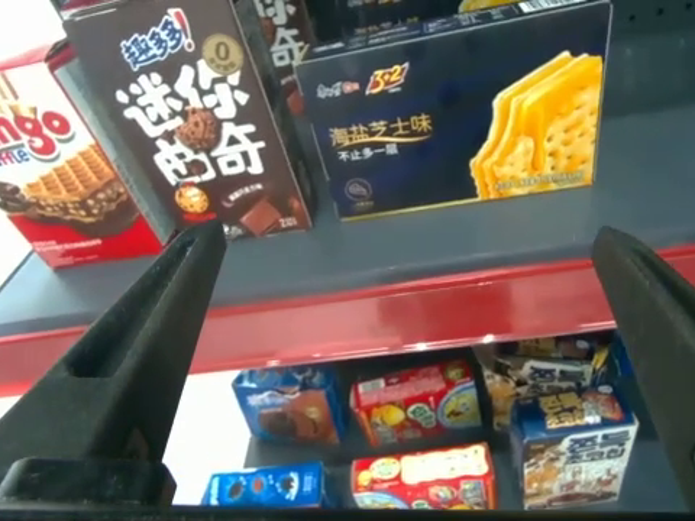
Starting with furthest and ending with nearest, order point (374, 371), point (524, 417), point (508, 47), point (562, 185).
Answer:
point (374, 371), point (524, 417), point (562, 185), point (508, 47)

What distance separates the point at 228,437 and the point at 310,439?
130 millimetres

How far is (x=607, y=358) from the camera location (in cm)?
48.0

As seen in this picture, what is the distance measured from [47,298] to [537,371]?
0.445 metres

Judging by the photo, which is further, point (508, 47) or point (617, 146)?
point (617, 146)

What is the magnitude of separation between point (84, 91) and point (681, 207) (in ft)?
1.083

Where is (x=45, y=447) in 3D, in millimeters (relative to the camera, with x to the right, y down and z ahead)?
(-43, 27, 69)

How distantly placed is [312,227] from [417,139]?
0.087 metres

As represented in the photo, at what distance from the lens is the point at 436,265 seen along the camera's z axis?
0.257 meters

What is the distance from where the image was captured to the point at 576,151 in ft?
0.872

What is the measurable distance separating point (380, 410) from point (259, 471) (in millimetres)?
156

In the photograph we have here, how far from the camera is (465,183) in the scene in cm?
28.6

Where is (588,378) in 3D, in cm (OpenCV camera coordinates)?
(24.9, 12.2, 47.7)

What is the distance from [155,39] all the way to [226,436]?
583mm

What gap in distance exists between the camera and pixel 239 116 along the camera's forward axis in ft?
0.865

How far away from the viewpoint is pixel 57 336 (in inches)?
11.72

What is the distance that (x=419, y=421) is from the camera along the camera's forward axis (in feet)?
1.960

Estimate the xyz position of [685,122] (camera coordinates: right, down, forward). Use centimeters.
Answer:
(22.6, -9.3, 30.7)

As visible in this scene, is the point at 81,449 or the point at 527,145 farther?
the point at 527,145

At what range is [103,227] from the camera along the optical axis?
1.045ft

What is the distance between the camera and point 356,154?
281mm

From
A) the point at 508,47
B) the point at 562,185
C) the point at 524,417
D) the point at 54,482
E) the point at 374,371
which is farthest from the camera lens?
the point at 374,371

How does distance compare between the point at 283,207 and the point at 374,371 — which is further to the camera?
the point at 374,371
